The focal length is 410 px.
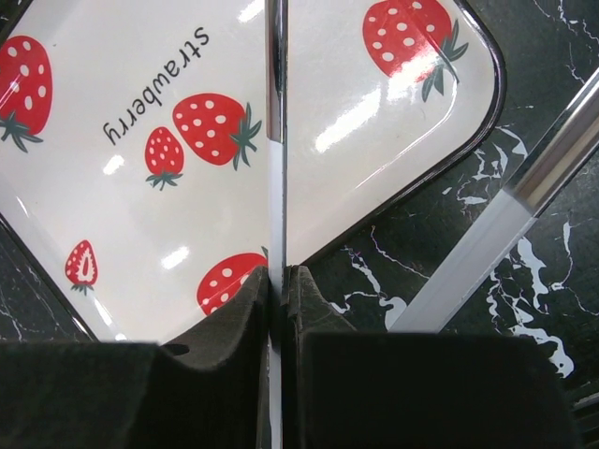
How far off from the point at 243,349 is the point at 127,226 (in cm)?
26.3

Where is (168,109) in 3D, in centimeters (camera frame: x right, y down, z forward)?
(-9.1, -8.0, 28.2)

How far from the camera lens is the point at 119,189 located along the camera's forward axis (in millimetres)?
306

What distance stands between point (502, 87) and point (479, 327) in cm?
14.6

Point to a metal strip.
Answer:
(276, 206)

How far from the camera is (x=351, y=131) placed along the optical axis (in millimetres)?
252

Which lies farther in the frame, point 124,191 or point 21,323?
point 21,323

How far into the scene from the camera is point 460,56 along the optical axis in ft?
0.75

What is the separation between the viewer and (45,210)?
0.33m

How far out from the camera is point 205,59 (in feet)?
0.88

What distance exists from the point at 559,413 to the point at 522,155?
0.765 feet

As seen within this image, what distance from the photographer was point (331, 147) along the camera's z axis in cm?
25.7

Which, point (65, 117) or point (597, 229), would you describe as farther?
point (65, 117)

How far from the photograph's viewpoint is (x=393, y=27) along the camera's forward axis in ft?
0.77

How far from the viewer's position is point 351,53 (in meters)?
0.24

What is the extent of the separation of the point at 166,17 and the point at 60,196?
0.535 ft

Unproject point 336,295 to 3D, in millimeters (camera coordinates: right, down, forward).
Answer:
(25, 48, 278)

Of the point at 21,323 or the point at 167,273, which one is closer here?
the point at 167,273
